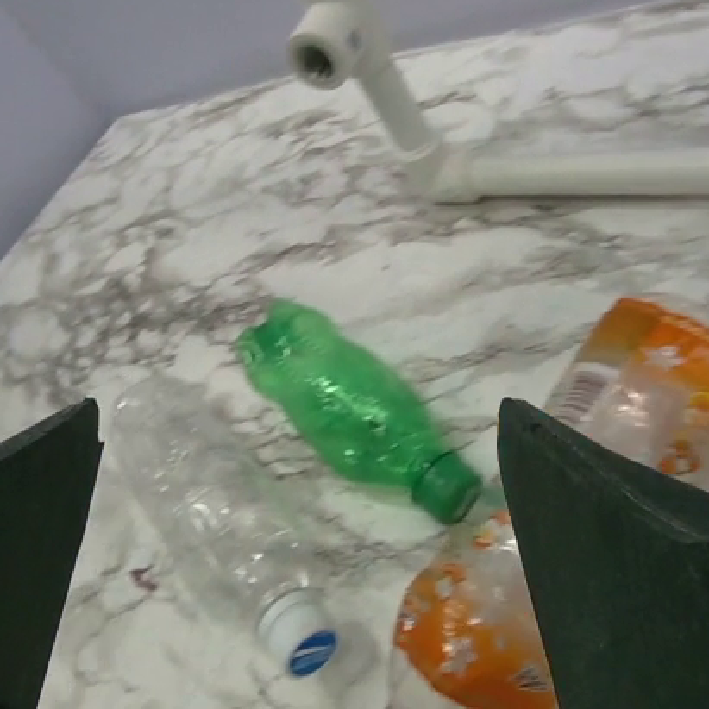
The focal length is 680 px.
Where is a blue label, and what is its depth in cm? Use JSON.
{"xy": [314, 651], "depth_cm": 28.6}
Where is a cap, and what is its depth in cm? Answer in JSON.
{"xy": [449, 487], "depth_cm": 30.7}
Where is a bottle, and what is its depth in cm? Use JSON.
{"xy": [197, 482], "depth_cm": 43.2}
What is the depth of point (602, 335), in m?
0.282
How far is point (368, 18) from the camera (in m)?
0.374
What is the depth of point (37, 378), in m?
0.615
